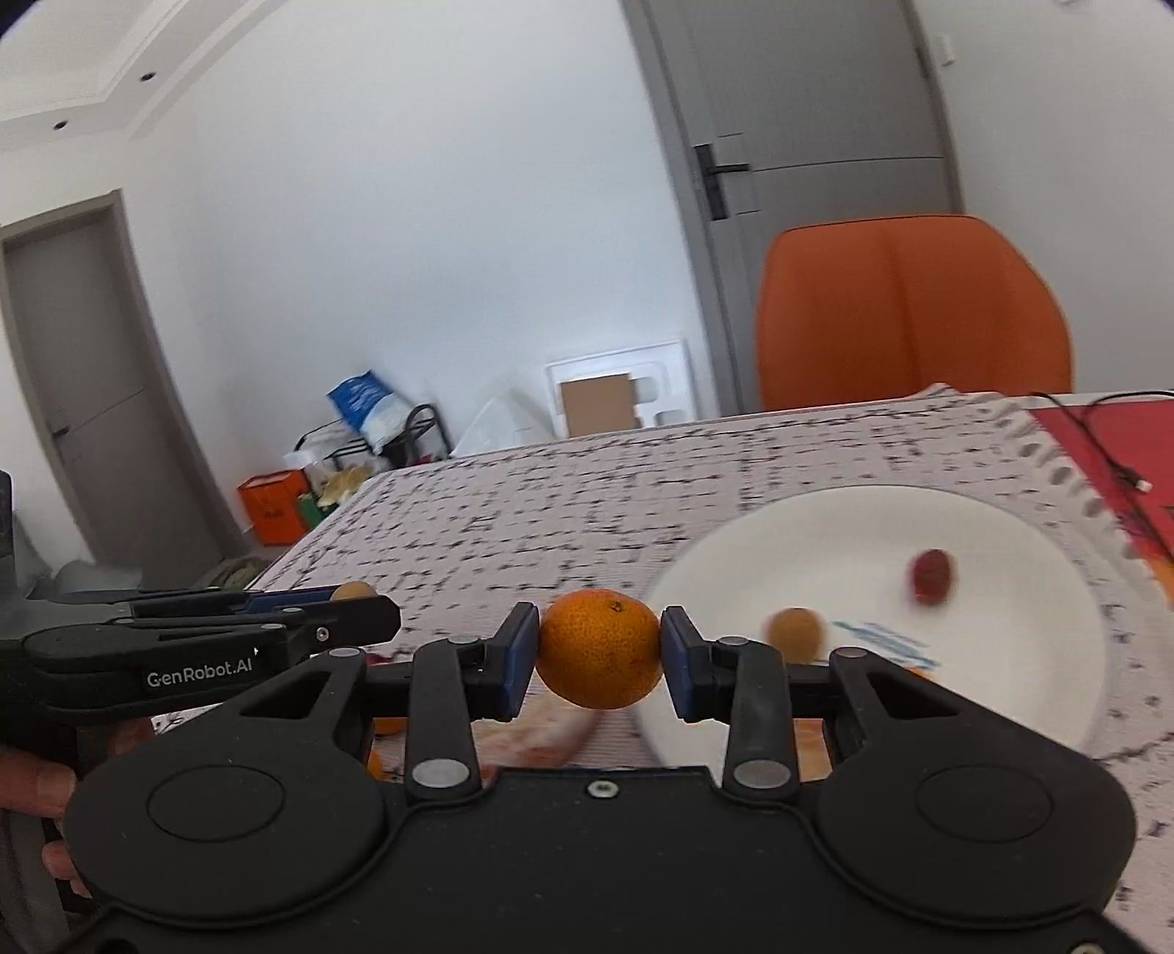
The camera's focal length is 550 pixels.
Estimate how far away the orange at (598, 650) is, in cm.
13.3
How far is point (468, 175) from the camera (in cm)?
154.5
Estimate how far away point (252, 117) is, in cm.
151.2
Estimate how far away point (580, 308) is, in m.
1.69
